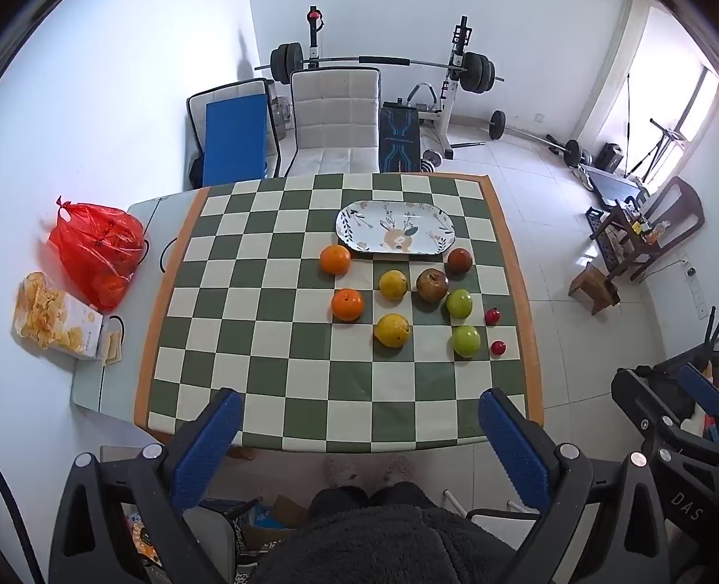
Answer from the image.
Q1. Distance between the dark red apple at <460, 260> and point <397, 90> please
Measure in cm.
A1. 205.8 cm

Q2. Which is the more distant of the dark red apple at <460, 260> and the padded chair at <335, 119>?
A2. The padded chair

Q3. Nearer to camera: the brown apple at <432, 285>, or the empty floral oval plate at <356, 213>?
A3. The brown apple

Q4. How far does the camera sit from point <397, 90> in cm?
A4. 189.2 cm

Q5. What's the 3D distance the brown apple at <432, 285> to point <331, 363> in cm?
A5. 23.7 cm

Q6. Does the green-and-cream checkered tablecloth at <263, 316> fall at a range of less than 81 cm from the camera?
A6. Yes

